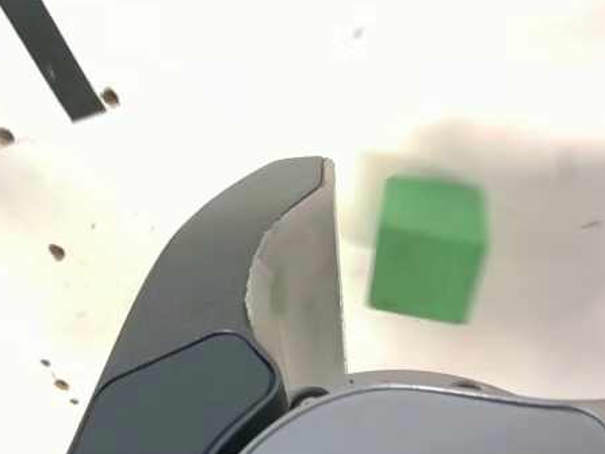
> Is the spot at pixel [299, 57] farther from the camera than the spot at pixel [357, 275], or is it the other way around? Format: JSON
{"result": "spot at pixel [357, 275]"}
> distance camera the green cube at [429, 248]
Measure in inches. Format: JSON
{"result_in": 7.5}
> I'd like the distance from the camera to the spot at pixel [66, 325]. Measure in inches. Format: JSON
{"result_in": 12.8}
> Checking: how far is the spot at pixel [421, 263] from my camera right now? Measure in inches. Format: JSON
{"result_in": 7.7}
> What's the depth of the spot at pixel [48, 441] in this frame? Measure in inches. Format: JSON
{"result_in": 16.0}
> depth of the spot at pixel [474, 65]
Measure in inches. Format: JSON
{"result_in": 7.5}
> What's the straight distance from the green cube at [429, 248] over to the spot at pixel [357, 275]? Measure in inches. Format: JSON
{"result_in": 2.7}
